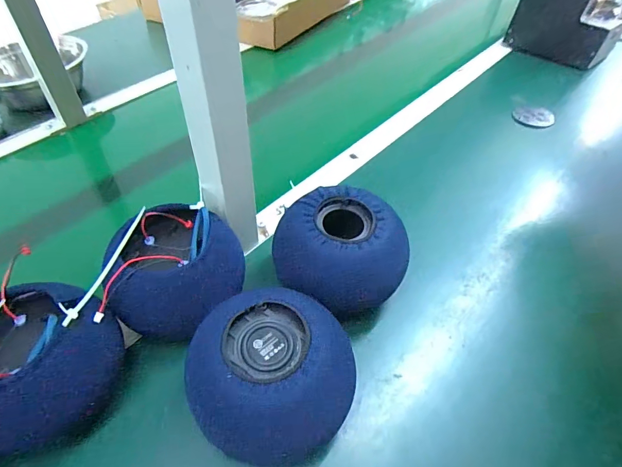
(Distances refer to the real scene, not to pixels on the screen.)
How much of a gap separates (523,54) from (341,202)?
72.1cm

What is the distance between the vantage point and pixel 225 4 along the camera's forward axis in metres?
0.27

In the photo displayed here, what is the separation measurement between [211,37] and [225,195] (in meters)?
0.15

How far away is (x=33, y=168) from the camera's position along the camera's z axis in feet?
1.88

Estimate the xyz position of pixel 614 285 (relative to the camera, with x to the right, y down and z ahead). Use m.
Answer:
(0.674, 0.120, 0.925)

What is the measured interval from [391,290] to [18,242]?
0.56 metres

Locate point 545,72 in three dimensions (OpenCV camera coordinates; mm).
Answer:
(484, -335, 861)

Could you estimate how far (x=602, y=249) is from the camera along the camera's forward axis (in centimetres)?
92.3

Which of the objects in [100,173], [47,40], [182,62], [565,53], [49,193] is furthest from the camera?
[565,53]

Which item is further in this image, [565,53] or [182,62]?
[565,53]

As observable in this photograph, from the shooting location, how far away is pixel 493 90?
905 mm

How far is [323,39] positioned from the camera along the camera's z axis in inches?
44.30

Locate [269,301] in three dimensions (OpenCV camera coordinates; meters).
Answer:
(-0.035, 0.056, 0.306)

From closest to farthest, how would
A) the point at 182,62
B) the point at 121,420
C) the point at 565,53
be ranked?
the point at 182,62
the point at 121,420
the point at 565,53

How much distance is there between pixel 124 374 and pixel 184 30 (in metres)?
0.30

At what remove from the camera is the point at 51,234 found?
2.057 ft

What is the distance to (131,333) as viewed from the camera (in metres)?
0.35

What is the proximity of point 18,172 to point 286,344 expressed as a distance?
1.736ft

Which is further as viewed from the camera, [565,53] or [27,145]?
[565,53]

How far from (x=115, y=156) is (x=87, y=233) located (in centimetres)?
16.2

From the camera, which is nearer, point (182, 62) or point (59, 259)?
point (182, 62)

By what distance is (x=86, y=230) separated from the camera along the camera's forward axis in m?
0.70

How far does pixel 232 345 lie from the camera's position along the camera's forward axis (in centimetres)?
28.5
